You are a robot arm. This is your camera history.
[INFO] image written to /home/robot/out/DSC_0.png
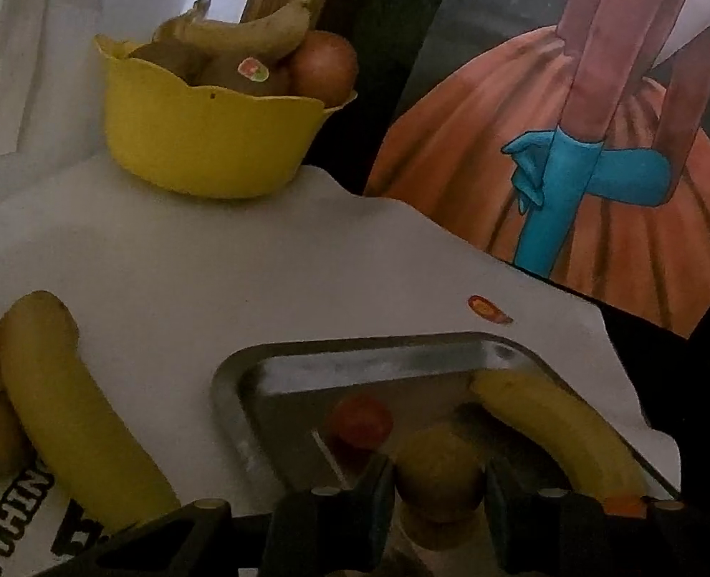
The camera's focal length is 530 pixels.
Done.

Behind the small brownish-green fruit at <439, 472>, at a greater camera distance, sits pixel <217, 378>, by 98 millimetres.
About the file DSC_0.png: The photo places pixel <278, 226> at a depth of 418 millimetres.
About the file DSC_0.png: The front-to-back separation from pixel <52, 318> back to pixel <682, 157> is 491 millimetres.
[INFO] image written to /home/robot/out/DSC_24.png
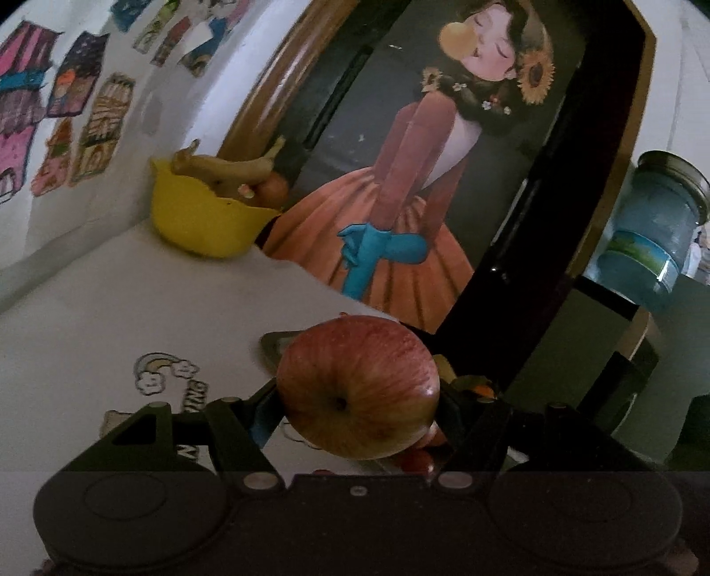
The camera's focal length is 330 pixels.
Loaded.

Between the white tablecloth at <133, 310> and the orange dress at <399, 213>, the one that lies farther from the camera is the orange dress.
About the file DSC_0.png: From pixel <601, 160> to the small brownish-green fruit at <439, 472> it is 699 millimetres.
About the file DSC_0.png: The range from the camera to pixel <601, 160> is 703 millimetres.
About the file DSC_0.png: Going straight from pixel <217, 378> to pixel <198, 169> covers 198 millimetres.
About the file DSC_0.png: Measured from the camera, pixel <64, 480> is 149 millimetres away.
